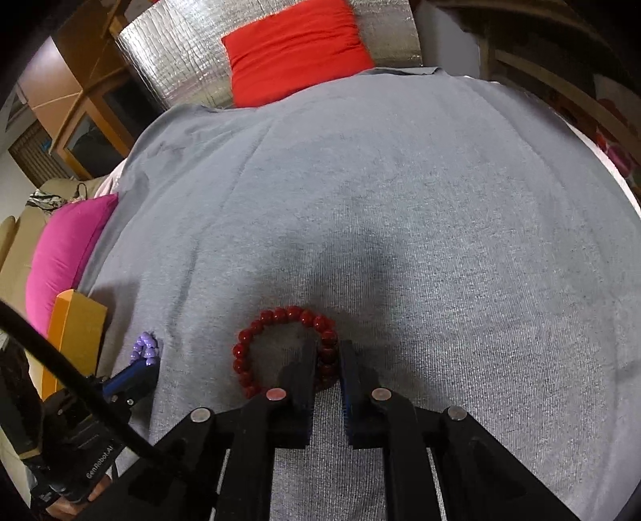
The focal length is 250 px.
Question: Depth-wise, the surface at x=343, y=269 or the surface at x=268, y=148: which comes first? Format: JSON
Answer: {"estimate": "surface at x=343, y=269"}

Question: How much more distant than the surface at x=317, y=487 is the surface at x=332, y=113? Measure in metres. Format: JSON
Answer: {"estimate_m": 0.186}

Question: Tell me the distance between the surface at x=290, y=285 and the surface at x=277, y=91. Measure in metres. Format: JSON
Answer: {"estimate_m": 0.587}

Question: The surface at x=277, y=91 — depth? Measure in metres. Format: JSON
Answer: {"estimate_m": 0.479}

Question: How much distance separates the camera from the surface at x=436, y=108? Measure in metres. Format: JSON
Answer: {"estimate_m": 0.225}

Question: What's the straight distance from the surface at x=343, y=269 over to the surface at x=268, y=148? Measure in metres. Format: JSON
Answer: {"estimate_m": 0.218}

Question: How far apart, point to point, are the surface at x=317, y=487 and the surface at x=332, y=113? Measure in metres. Format: JSON
Answer: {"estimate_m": 0.385}

